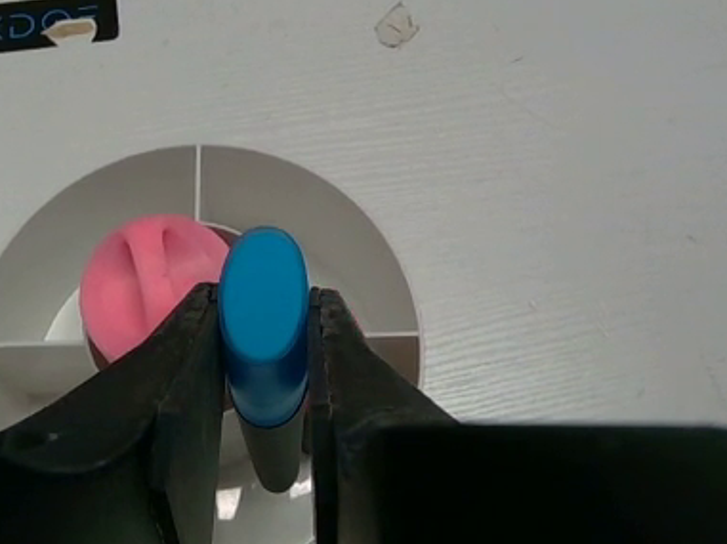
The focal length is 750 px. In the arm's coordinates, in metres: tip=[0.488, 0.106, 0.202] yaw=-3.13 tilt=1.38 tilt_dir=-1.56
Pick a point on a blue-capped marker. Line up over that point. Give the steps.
Blue-capped marker: pixel (266, 310)
Going straight down, the gripper lands at: (267, 305)
Error right in the picture ≈ 0.000 m
Error up in the picture ≈ -0.008 m
Picture right, in the arm's axes = (cos(yaw), sin(yaw)) = (cos(-3.13), sin(-3.13)) = (-1.000, -0.012)
Picture up, in the arm's axes = (-sin(yaw), cos(yaw)) = (0.012, -1.000)
Move = error right × picture right + error up × picture up = 0.000 × (-1.000, -0.012) + (-0.008) × (0.012, -1.000) = (0.000, 0.008) m
Target = tip + move = (0.488, 0.106) + (0.000, 0.008) = (0.488, 0.114) m
Distance to move = √(0.000² + 0.008²) = 0.008 m
Lined up before the move (within 0.02 m)? 0.008 < 0.02, so yes
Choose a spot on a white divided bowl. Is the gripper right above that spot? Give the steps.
White divided bowl: pixel (348, 224)
Going straight down, the gripper lands at: (267, 305)
Error right in the picture ≈ 0.028 m
Error up in the picture ≈ 0.074 m
Picture right, in the arm's axes = (cos(yaw), sin(yaw)) = (cos(-3.13), sin(-3.13)) = (-1.000, -0.012)
Picture up, in the arm's axes = (-sin(yaw), cos(yaw)) = (0.012, -1.000)
Move = error right × picture right + error up × picture up = 0.028 × (-1.000, -0.012) + 0.074 × (0.012, -1.000) = (-0.027, -0.074) m
Target = tip + move = (0.488, 0.106) + (-0.027, -0.074) = (0.461, 0.032) m
Distance to move = √((-0.027)² + (-0.074)²) = 0.079 m
Lined up (within 0.02 m)? 0.079 ≥ 0.02, so no
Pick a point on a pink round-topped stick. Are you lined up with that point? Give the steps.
Pink round-topped stick: pixel (151, 281)
Going straight down, the gripper lands at: (267, 305)
Error right in the picture ≈ -0.029 m
Error up in the picture ≈ 0.017 m
Picture right, in the arm's axes = (cos(yaw), sin(yaw)) = (cos(-3.13), sin(-3.13)) = (-1.000, -0.012)
Picture up, in the arm's axes = (-sin(yaw), cos(yaw)) = (0.012, -1.000)
Move = error right × picture right + error up × picture up = -0.029 × (-1.000, -0.012) + 0.017 × (0.012, -1.000) = (0.029, -0.017) m
Target = tip + move = (0.488, 0.106) + (0.029, -0.017) = (0.517, 0.089) m
Distance to move = √(0.029² + (-0.017)²) = 0.034 m
Lined up (within 0.02 m)? 0.034 ≥ 0.02, so no
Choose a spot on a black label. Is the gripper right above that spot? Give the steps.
Black label: pixel (14, 29)
Going straight down, the gripper lands at: (267, 305)
Error right in the picture ≈ -0.145 m
Error up in the picture ≈ 0.231 m
Picture right, in the arm's axes = (cos(yaw), sin(yaw)) = (cos(-3.13), sin(-3.13)) = (-1.000, -0.012)
Picture up, in the arm's axes = (-sin(yaw), cos(yaw)) = (0.012, -1.000)
Move = error right × picture right + error up × picture up = -0.145 × (-1.000, -0.012) + 0.231 × (0.012, -1.000) = (0.148, -0.229) m
Target = tip + move = (0.488, 0.106) + (0.148, -0.229) = (0.636, -0.123) m
Distance to move = √(0.148² + (-0.229)²) = 0.273 m
Lined up (within 0.02 m)? 0.273 ≥ 0.02, so no
